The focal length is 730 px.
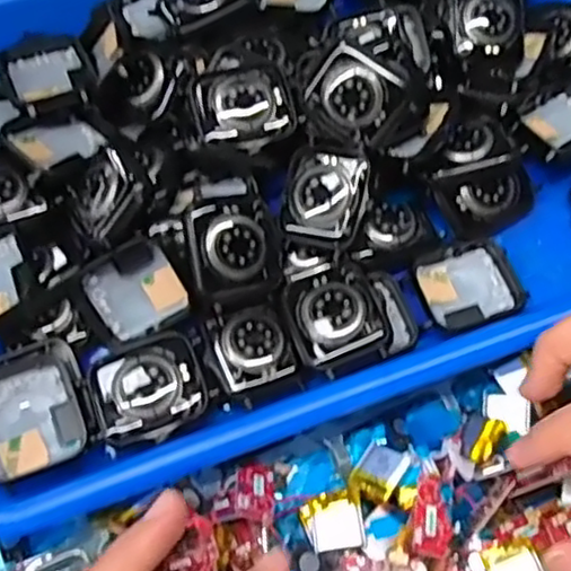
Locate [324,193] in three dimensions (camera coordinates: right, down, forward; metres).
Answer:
(0.016, -0.037, 0.293)

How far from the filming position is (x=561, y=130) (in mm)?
327

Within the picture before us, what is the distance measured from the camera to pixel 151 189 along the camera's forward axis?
29.0cm

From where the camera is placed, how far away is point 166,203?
0.969 ft

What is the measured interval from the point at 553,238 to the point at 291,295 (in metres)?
0.119

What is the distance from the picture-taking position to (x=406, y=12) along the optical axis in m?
0.322

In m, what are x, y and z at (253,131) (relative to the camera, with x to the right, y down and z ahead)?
(-0.013, -0.063, 0.299)

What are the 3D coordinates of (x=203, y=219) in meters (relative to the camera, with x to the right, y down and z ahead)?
(-0.031, -0.026, 0.284)

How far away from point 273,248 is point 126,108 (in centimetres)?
9.8

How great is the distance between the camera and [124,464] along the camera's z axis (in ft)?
0.888

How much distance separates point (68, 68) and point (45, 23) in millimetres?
59

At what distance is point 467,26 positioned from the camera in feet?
1.045

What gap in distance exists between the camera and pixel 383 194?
1.008ft

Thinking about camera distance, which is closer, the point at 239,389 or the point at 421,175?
the point at 239,389

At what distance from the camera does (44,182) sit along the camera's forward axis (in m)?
0.307

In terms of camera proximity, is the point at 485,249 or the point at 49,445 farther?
the point at 485,249

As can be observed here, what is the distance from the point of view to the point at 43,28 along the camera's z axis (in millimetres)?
374

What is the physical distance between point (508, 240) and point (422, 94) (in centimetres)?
7.4

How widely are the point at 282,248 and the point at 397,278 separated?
4.9 centimetres

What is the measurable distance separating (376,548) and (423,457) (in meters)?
0.039

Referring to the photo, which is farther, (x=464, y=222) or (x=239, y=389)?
(x=464, y=222)
